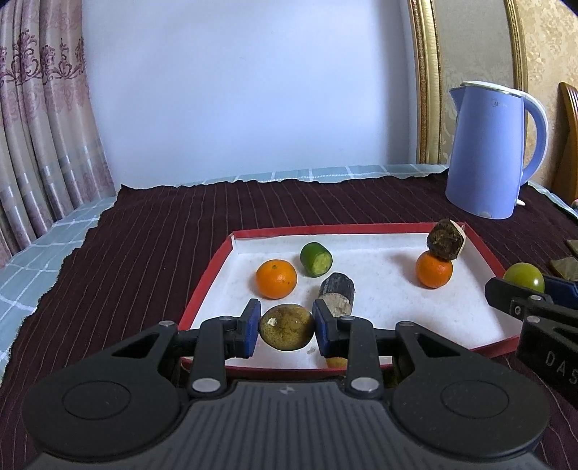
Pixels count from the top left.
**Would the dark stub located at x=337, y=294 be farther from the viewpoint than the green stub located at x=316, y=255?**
Nope.

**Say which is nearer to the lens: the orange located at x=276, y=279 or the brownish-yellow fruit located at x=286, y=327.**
The brownish-yellow fruit.

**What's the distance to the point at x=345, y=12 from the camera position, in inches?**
22.6 in.

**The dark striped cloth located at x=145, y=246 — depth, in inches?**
15.6 in.

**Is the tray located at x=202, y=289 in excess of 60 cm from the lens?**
Nope.

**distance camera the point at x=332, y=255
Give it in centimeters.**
32.7 cm.

